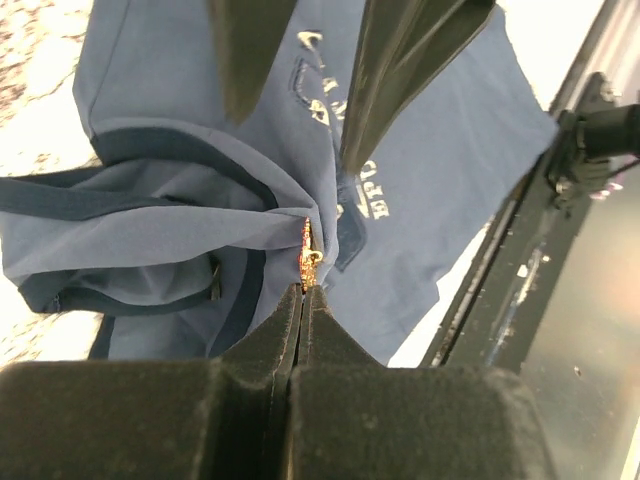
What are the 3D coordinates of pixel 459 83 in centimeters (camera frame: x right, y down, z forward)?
(14.3, -16.9, 40.7)

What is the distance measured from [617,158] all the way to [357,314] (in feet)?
1.561

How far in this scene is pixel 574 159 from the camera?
51.1 centimetres

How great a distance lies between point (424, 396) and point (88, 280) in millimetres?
237

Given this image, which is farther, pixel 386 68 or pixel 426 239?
pixel 426 239

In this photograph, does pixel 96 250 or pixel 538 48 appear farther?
pixel 538 48

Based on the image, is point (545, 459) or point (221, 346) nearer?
point (545, 459)

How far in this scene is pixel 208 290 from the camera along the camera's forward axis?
0.251 meters

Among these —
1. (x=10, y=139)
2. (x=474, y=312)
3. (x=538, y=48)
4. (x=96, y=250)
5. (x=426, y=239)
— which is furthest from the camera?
(x=538, y=48)

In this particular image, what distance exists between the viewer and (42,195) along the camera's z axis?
0.193 m

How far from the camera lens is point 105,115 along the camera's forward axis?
237 millimetres

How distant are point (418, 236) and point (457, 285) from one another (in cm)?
8.5

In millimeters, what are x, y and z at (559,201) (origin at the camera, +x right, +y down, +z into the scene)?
(311, -57, 509)

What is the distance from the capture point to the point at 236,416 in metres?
0.046

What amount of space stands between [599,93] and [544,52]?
0.410 ft

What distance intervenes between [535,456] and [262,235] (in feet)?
0.471

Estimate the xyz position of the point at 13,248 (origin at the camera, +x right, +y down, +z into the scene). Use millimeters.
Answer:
(-159, 2, 199)

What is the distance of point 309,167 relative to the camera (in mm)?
189

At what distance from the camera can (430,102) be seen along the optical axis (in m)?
0.386

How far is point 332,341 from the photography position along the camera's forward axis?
0.092m

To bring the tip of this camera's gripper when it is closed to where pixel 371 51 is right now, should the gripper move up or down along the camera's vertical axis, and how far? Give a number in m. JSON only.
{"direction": "up", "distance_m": 0.076}

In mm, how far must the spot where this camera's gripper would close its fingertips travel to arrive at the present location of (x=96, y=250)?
105

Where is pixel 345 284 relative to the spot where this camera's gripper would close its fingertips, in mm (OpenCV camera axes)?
(26, 16, 193)

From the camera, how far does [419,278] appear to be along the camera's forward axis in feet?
1.247

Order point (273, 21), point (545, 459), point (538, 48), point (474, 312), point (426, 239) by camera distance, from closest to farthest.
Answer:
point (545, 459), point (273, 21), point (426, 239), point (474, 312), point (538, 48)

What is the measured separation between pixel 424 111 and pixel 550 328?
345mm

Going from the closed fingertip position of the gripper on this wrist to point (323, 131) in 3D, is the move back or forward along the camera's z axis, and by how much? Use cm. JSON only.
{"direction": "forward", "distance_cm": 5.3}
